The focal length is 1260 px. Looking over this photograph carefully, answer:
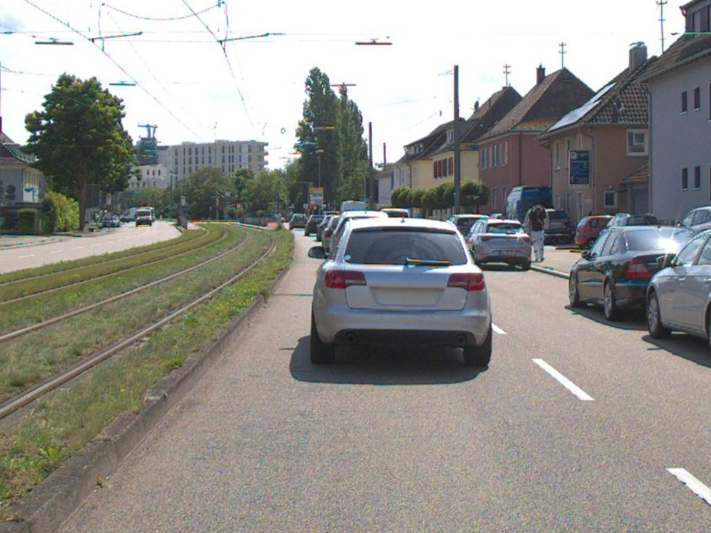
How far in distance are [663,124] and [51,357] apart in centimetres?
4083

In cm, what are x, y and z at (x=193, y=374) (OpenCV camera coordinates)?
(-142, 90, 1116)

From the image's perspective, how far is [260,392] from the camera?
10.7 meters

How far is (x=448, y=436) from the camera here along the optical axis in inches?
343

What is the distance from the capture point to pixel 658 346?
1517 centimetres

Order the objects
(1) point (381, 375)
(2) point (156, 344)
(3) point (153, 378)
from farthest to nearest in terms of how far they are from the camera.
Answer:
(2) point (156, 344), (1) point (381, 375), (3) point (153, 378)

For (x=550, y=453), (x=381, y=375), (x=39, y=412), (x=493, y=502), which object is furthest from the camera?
(x=381, y=375)

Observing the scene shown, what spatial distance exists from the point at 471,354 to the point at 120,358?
348cm

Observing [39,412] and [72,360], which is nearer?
[39,412]

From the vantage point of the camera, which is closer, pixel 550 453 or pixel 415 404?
pixel 550 453

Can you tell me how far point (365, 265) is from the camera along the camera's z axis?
1177cm

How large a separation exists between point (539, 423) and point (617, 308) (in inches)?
391

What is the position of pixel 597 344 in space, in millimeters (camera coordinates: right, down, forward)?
(2939, 911, 15258)

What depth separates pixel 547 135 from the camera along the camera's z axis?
6905 cm

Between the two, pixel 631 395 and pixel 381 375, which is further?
pixel 381 375

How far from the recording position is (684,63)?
46.5 metres

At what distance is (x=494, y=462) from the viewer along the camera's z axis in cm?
784

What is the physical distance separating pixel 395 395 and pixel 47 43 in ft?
158

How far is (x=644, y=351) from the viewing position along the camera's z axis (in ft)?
48.3

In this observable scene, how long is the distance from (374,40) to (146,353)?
45983 millimetres

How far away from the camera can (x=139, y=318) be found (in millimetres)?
16749

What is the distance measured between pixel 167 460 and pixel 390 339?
4.15 m

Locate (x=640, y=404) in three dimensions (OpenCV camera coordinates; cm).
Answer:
(236, 109, 1044)
